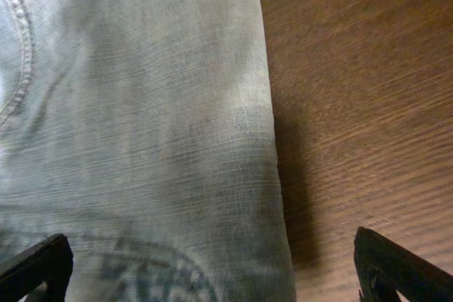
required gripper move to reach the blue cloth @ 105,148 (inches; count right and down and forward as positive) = [-2, -1, 2]
